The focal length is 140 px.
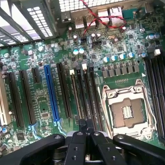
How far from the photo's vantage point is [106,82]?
8.99 inches

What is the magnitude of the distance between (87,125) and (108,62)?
12.4 centimetres

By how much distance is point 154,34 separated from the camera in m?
0.23

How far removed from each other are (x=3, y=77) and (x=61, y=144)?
0.545ft

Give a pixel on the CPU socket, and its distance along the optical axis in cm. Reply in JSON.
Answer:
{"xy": [127, 112], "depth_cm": 22.9}

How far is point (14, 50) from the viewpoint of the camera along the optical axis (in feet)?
0.73

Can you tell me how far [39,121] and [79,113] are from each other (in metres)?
0.07

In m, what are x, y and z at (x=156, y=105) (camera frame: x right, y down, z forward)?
(0.121, 0.037, 0.229)

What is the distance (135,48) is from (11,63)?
0.21m

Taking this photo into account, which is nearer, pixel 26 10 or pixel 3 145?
pixel 26 10

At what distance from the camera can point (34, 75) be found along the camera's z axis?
8.36 inches

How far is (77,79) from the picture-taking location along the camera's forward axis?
225 mm

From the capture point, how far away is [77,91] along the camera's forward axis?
0.735 feet

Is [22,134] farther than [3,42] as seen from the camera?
Yes

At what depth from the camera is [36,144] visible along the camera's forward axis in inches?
3.52

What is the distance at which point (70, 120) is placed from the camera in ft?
0.74

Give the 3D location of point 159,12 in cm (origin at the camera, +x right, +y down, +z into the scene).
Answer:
(12.8, -11.6, 23.5)

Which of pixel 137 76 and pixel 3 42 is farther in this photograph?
pixel 137 76
